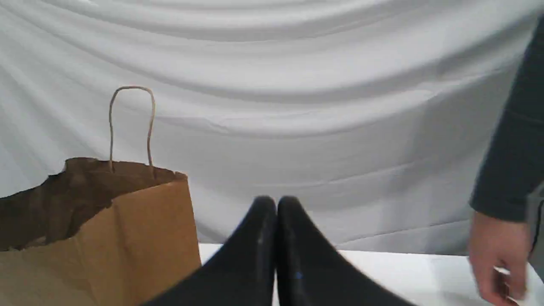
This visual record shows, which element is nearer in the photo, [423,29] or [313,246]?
[313,246]

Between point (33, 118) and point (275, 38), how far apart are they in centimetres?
83.6

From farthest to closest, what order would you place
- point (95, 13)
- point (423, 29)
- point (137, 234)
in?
point (95, 13) → point (423, 29) → point (137, 234)

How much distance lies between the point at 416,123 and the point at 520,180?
690 millimetres

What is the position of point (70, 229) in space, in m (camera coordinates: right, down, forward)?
(-0.248, 0.119, 0.467)

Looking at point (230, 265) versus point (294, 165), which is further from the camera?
point (294, 165)

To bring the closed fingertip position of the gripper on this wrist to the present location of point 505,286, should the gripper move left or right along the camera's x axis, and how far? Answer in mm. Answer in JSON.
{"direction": "right", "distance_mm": 291}

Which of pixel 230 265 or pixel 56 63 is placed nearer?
pixel 230 265

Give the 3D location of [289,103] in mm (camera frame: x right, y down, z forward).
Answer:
(38, -78, 1151)

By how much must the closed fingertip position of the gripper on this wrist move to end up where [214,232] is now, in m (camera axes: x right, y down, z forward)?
(-0.212, 0.319, 1.198)

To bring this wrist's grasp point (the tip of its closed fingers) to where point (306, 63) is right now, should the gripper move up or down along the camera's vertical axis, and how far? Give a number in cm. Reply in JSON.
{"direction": "up", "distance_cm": 22.4}

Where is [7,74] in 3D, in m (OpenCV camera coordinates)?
(-0.859, -0.179, 1.240)

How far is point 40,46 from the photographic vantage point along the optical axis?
1.226m

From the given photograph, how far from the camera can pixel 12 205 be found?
402mm

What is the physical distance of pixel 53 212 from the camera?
1.458 feet

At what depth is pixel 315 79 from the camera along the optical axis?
111.7 centimetres

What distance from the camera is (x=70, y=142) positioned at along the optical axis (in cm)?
126.5

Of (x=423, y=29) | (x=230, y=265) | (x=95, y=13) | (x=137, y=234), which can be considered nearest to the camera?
(x=230, y=265)

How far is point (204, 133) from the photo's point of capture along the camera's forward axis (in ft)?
3.945

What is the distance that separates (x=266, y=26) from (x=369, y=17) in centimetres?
28.7

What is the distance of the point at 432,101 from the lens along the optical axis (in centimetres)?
111.8

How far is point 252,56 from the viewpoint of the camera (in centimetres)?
114.1

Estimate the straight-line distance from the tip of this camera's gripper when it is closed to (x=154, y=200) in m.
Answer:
0.279

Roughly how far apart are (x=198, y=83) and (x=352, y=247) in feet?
2.463

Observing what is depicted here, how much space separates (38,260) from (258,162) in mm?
950

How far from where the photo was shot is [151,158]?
1247mm

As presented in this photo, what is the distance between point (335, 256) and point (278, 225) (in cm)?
2.1
